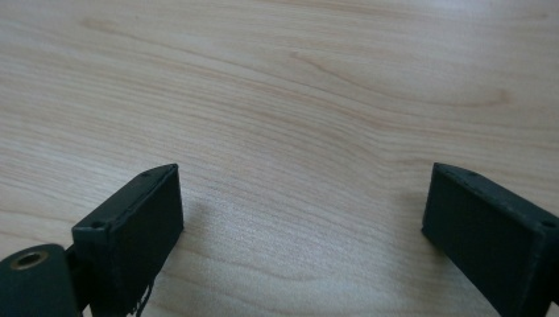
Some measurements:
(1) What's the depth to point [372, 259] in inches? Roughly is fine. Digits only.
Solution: 4
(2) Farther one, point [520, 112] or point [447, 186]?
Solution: point [520, 112]
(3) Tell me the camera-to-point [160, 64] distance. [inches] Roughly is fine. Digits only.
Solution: 5
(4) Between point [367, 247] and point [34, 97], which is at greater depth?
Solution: point [34, 97]
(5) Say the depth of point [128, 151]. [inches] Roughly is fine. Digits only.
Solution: 5
